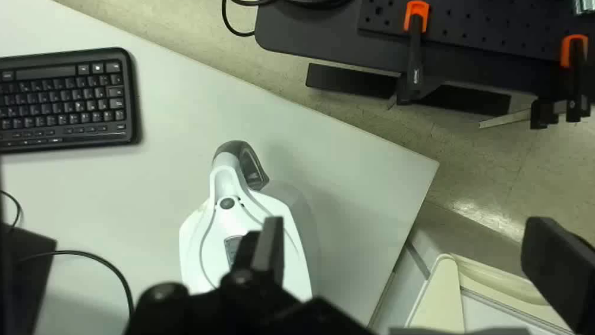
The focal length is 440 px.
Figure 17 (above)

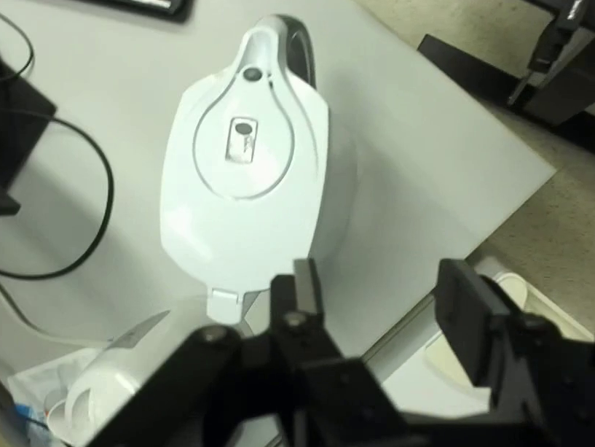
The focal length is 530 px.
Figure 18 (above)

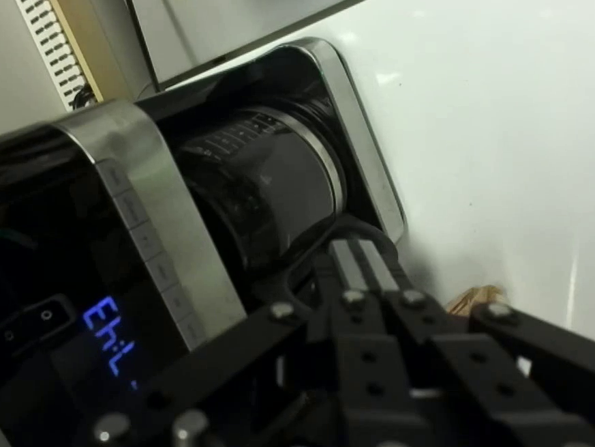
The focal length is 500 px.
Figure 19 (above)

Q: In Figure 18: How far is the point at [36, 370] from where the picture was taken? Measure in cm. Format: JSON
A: {"estimate_cm": 80.9}
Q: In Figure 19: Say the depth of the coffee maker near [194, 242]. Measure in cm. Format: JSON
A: {"estimate_cm": 24.5}
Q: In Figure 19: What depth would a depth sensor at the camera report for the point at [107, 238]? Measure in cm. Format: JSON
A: {"estimate_cm": 21.0}
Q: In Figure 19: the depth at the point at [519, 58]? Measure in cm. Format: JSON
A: {"estimate_cm": 36.4}
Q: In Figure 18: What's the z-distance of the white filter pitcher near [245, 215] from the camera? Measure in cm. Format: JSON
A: {"estimate_cm": 44.6}
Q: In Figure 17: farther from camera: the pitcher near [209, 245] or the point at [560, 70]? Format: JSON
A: {"estimate": "point at [560, 70]"}
